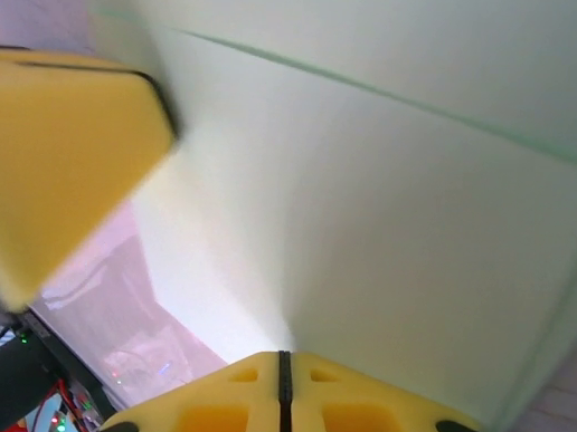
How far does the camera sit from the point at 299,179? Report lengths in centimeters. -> 6.8 centimeters
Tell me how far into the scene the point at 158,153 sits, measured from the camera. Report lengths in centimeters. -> 7.9 centimeters
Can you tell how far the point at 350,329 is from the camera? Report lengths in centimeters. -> 7.8 centimeters
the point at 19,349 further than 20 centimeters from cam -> yes
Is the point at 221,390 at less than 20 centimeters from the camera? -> yes
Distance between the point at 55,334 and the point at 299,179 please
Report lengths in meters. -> 0.371 meters
